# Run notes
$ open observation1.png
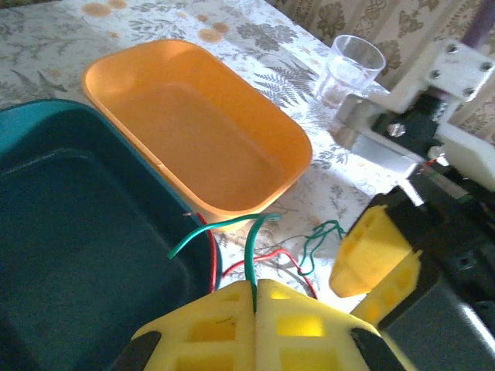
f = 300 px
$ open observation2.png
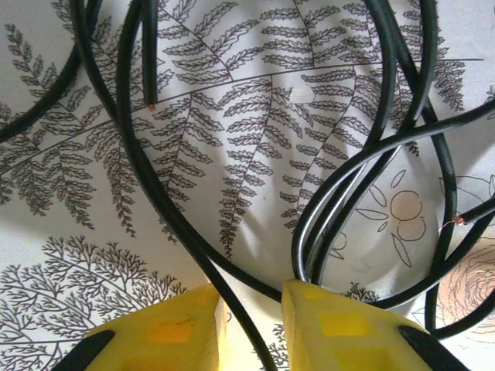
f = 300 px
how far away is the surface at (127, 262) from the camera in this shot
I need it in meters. 0.094
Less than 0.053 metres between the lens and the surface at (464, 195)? No
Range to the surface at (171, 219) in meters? 0.091
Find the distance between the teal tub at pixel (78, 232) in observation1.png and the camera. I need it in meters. 0.280
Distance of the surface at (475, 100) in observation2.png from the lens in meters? 0.093
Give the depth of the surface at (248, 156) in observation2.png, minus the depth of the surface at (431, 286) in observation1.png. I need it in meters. -0.027
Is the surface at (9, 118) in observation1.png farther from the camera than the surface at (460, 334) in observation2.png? Yes
